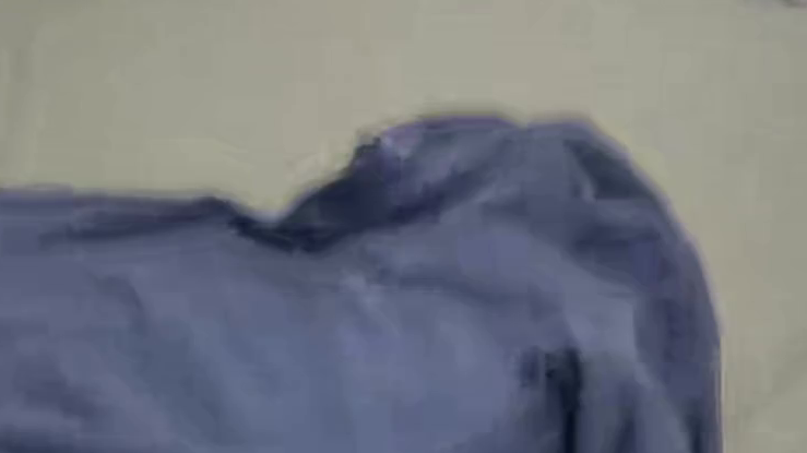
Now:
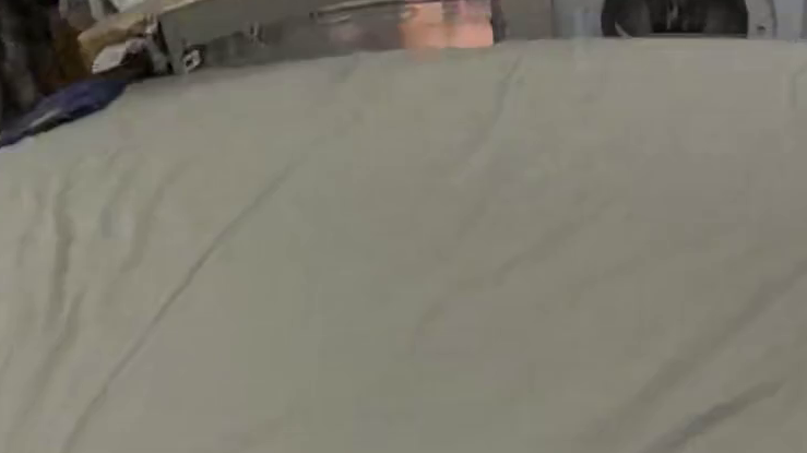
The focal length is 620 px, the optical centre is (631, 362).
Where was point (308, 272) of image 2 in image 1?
[276, 112]
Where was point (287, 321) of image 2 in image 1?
[250, 151]
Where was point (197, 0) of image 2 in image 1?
out of view
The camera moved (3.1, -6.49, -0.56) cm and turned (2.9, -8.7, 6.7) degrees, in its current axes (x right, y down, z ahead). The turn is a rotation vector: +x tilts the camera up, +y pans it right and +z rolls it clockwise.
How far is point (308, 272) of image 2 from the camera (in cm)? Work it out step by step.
In image 1: (276, 112)
Lens distortion: too large to triangulate
Depth by eye: about 43.0 cm
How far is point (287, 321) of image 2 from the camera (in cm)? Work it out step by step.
In image 1: (250, 151)
Lens distortion: too large to triangulate
Depth by eye: about 39.1 cm
